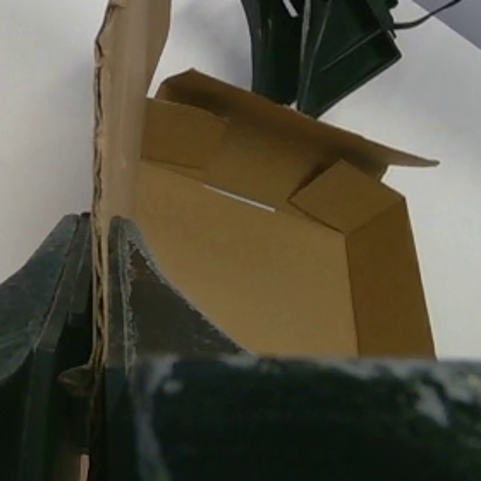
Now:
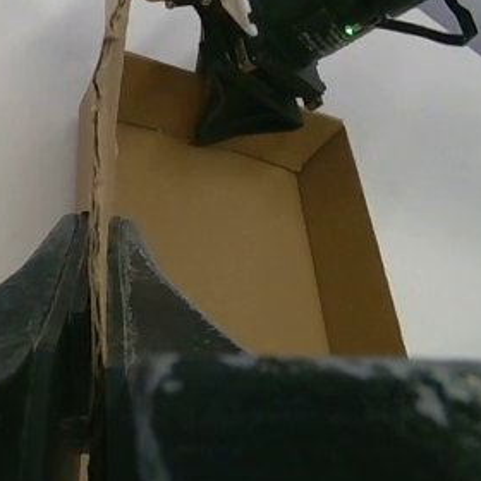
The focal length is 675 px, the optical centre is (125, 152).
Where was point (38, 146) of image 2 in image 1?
[79, 164]
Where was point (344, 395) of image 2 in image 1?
on the gripper
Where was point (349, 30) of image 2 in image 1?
moved
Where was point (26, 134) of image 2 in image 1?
[67, 153]
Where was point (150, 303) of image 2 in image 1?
on the gripper
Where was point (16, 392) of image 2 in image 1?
on the gripper
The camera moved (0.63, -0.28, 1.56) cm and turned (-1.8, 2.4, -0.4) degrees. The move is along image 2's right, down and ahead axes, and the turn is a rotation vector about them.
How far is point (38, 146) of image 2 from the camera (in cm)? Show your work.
Match in image 1: (79, 164)
Lens distortion: small
Without the rotation = (79, 164) rotated by (1.8, -2.4, 0.4) degrees = (50, 142)
Disparity in x = 50 - 38 = 12 px
Pixels from centre = 50 - 125 = -75 px
Depth = (focal length * move right - pixels from centre * move ahead) / disparity = (675 * 0.63 - (-75) * 1.56) / 12 = (425.25 - (-117)) / 12 = 542.25 / 12 = 45.2 cm
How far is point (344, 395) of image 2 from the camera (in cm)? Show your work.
Match in image 1: it moves with the camera, so can't triangulate
Depth ~ 3.3 cm
